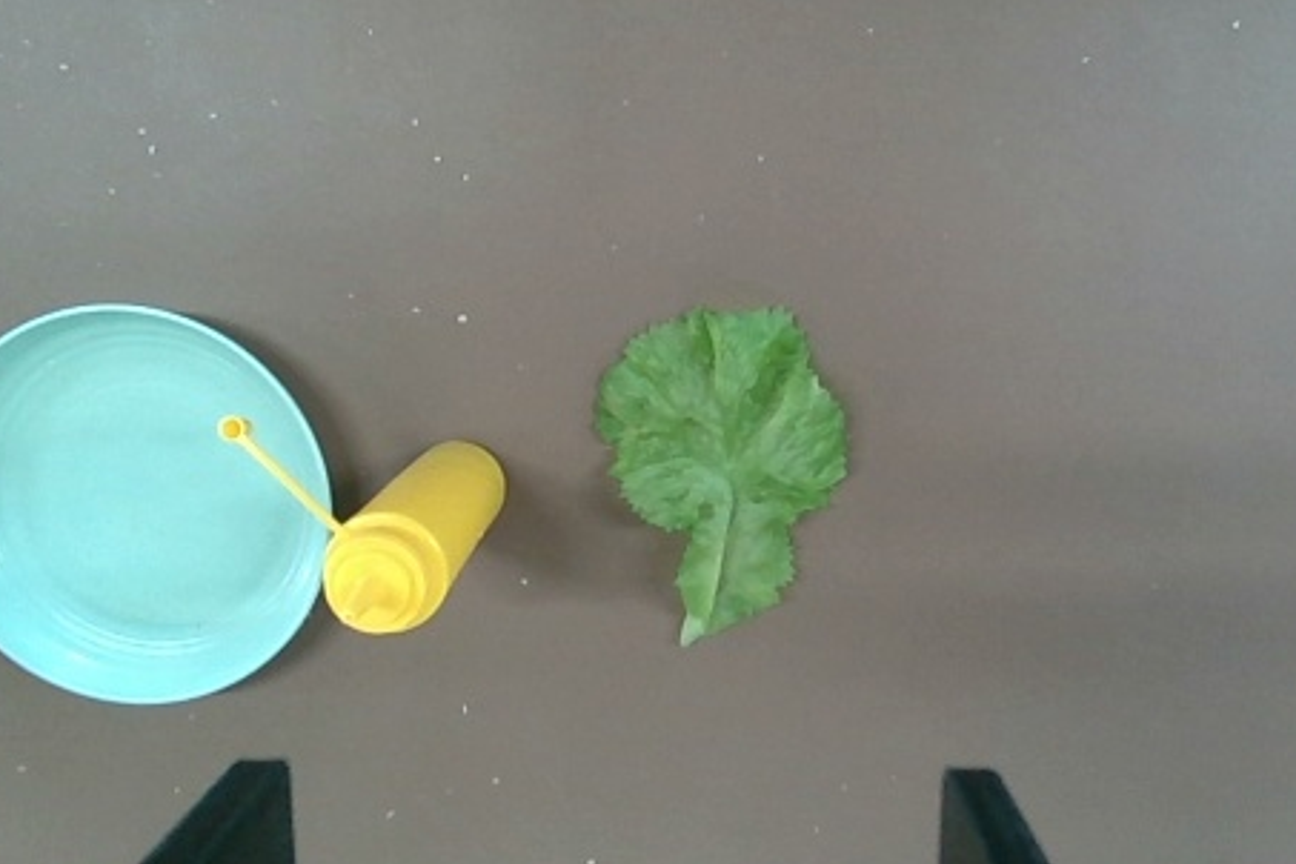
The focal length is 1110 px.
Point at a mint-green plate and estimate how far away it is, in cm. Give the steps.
Position in the image: (110, 542)
Edges: (125, 307), (125, 702)
Size in the image = 702 − 307 = 395 px
True size ≈ 19.7 cm
Distance from the camera = focal length × true size / size in the image = 1110 × 19.7 / 395 = 55.4 cm
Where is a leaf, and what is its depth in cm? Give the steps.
Position in the image: (722, 421)
Edges: (676, 320), (786, 585)
Size in the image = √((786 − 676)² + (585 − 320)²) = 287 px
True size ≈ 14.4 cm
Distance from the camera = focal length × true size / size in the image = 1110 × 14.4 / 287 = 55.7 cm
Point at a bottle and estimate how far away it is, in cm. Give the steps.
Position in the image: (396, 556)
Edges: (366, 506), (461, 564)
Size in the image = √((461 − 366)² + (564 − 506)²) = 111 px
True size ≈ 4.3 cm
Distance from the camera = focal length × true size / size in the image = 1110 × 4.3 / 111 = 43.0 cm
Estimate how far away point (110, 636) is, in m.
0.556
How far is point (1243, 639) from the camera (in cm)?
56.6
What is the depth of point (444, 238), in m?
0.537
